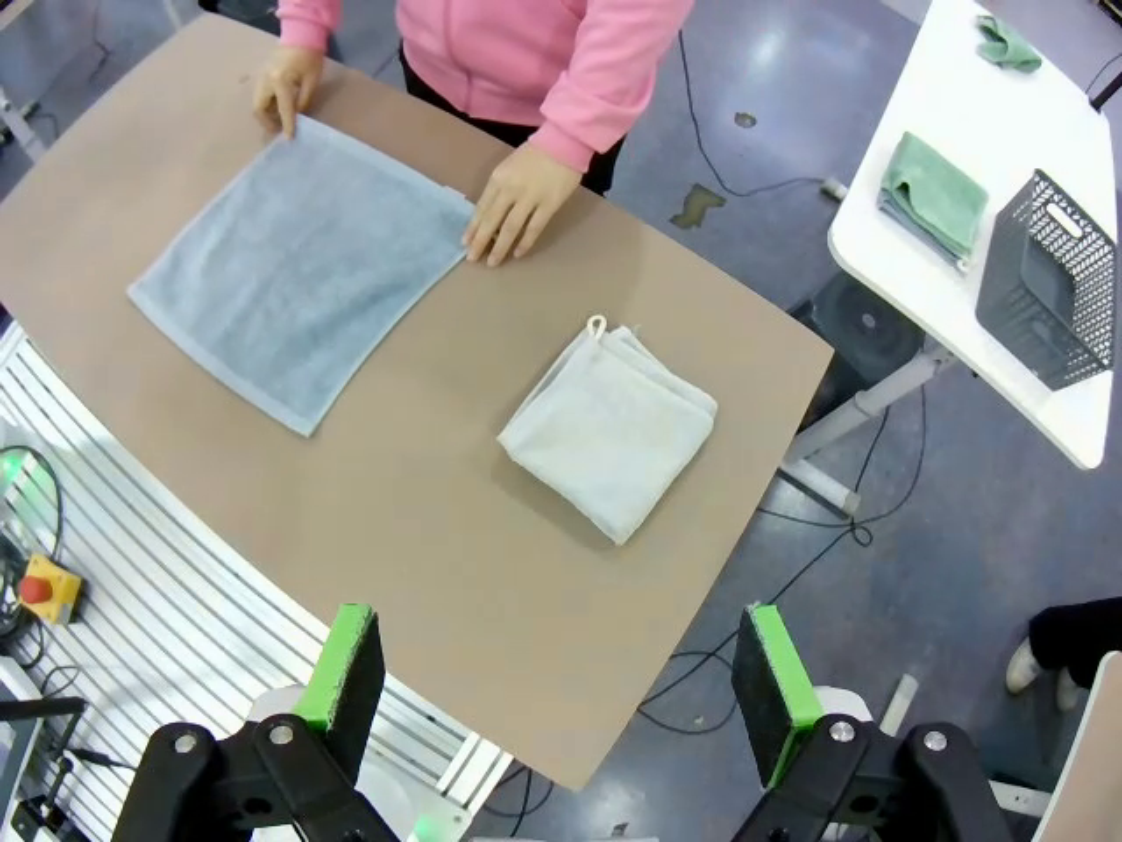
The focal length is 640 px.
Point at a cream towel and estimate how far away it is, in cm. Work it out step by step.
Location: (610, 427)
Endpoints: (546, 374), (674, 478)
Apparent size = sqrt((674 - 546)^2 + (478 - 374)^2) = 165 px
True size ≈ 17.3 cm
Depth = focal length * true size / apparent size = 640 * 17.3 / 165 = 67.1 cm
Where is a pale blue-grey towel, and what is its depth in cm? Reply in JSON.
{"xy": [298, 264], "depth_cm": 70.4}
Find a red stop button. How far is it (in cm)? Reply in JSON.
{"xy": [41, 588], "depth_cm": 60.1}
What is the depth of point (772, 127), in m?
2.004
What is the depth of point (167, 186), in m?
0.721
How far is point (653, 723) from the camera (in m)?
1.449
